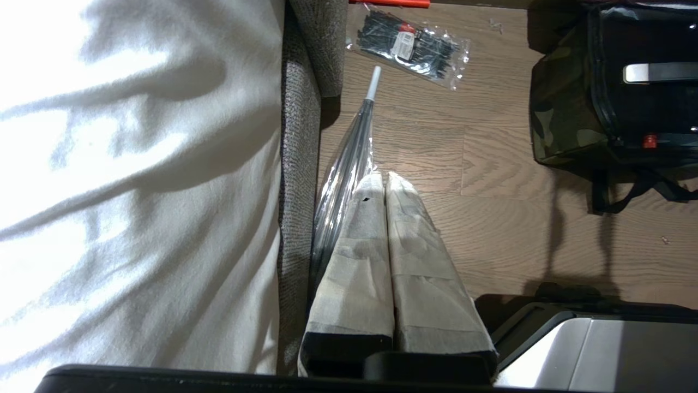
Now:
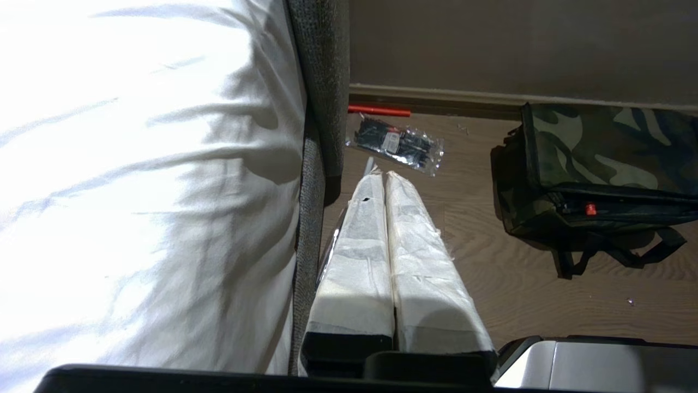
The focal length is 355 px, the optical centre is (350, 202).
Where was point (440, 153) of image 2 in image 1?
[465, 59]
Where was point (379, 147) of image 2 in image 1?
[388, 52]
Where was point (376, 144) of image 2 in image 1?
[384, 48]
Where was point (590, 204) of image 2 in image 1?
[650, 135]
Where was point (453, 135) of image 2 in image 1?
[483, 33]
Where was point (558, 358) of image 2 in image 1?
[591, 337]
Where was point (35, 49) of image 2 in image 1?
out of view
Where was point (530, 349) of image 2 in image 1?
[559, 327]
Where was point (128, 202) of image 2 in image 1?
out of view
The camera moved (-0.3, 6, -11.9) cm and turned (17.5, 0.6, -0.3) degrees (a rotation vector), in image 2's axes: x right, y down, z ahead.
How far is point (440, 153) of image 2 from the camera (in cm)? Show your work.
Match in image 1: (465, 59)
Lens distortion: small
With the camera's turn undone = (465, 59) rotated by (-17.5, -0.6, 0.3) degrees = (453, 175)
Shift in y = 175 − 153 = 22 px
Pixels from centre = 175 − 202 = -27 px
Depth = (focal length × move down − pixels from centre × move ahead) ÷ shift = (355 × 6 − (-27) × (-11.9)) ÷ 22 = (2130 − 321.3) ÷ 22 = 1808.7 ÷ 22 = 82.2 cm
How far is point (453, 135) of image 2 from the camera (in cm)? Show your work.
Match in image 1: (483, 33)
Lens distortion: small
With the camera's turn undone = (483, 33) rotated by (-17.5, -0.6, 0.3) degrees = (468, 153)
Shift in y = 153 − 135 = 18 px
Pixels from centre = 153 − 202 = -49 px
Depth = (focal length × move down − pixels from centre × move ahead) ÷ shift = (355 × 6 − (-49) × (-11.9)) ÷ 18 = (2130 − 583.1) ÷ 18 = 1546.9 ÷ 18 = 85.9 cm
